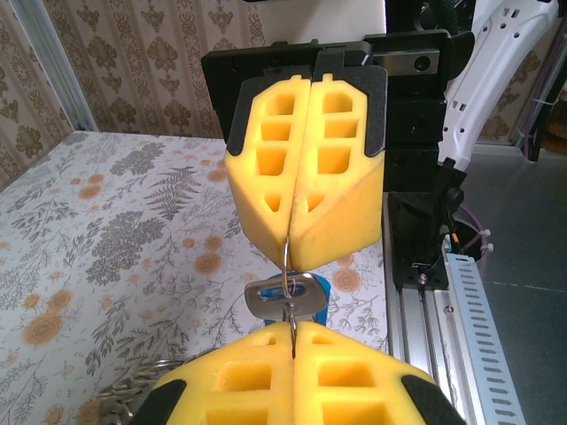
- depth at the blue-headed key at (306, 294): 103 mm.
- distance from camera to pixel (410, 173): 159 mm.
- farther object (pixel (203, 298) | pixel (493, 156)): Pixel (493, 156).
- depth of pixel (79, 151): 747 mm.
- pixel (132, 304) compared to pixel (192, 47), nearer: Pixel (132, 304).
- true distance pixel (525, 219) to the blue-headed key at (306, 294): 601 mm.
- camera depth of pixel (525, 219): 562 mm.
